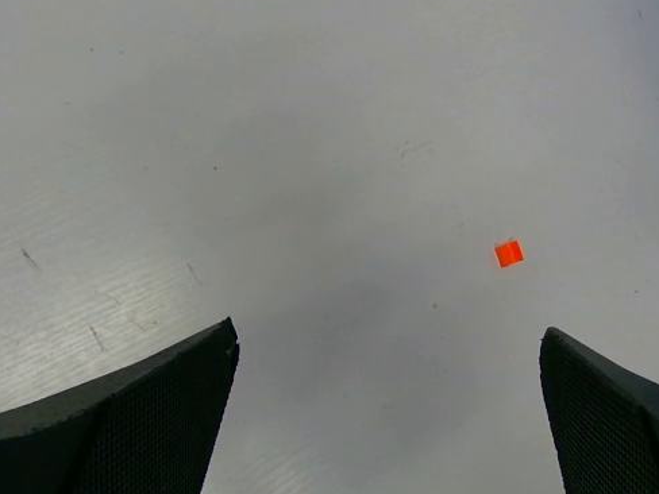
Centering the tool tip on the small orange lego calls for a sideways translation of 3.2 in to the right.
